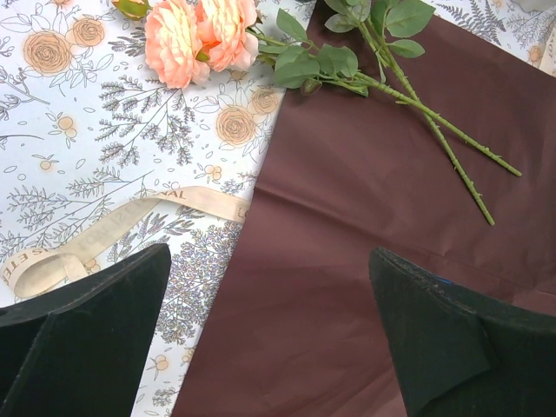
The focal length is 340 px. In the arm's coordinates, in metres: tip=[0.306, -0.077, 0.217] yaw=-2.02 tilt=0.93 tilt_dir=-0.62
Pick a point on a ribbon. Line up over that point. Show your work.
Ribbon: at (130, 221)
Going straight down, the gripper lands at: (225, 236)
Gap right in the image ≈ -0.090 m
Gap up in the image ≈ 0.013 m
Image right, in the arm's axes = (cos(yaw), sin(yaw)) = (cos(-2.02), sin(-2.02)) = (-0.434, -0.901)
Image up, in the arm's axes = (-sin(yaw), cos(yaw)) = (0.901, -0.434)
Move = gap right × image right + gap up × image up = -0.090 × (-0.434, -0.901) + 0.013 × (0.901, -0.434) = (0.051, 0.075) m
Target = tip + move = (0.306, -0.077) + (0.051, 0.075) = (0.357, -0.002) m
Length of the move = √(0.051² + 0.075²) = 0.091 m
Lined up already (within 0.02 m)? 0.091 ≥ 0.02, so no
